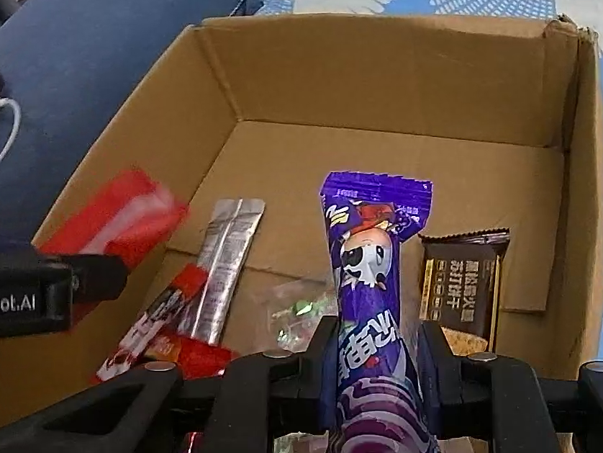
If this photo were rotated 90 degrees counterclockwise, would the silver sachet at 227,263 be below or above the brown bar?
[1] above
[2] below
2
If the silver sachet at 227,263 were shoved sideways into the brown bar, which side of the silver sachet at 227,263 would take the hit, right or left, as the camera sees it?
[1] left
[2] right
2
Would the blurred red packet at 119,220 need a longer hook than the silver sachet at 227,263 to pull it in to the camera?
[1] no
[2] yes
1
If objects are stored in an array ordered by image column, with index 0 at the left, which gets the last index: the purple snack pack or the blurred red packet at 119,220?
[1] the purple snack pack
[2] the blurred red packet
1
Would sliding the blurred red packet at 119,220 rightward in the image start closing the horizontal gap to the purple snack pack?
[1] no
[2] yes
2
